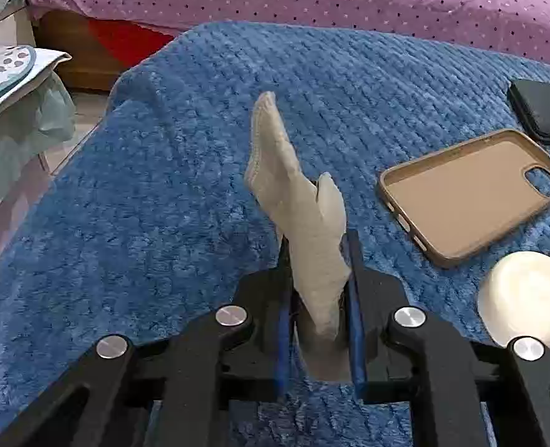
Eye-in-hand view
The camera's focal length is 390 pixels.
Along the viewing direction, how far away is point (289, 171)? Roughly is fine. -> Around 9 centimetres.
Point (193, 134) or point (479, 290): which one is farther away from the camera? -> Point (193, 134).
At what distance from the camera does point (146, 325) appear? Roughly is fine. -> Around 17 centimetres.
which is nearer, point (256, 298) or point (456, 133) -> Point (256, 298).
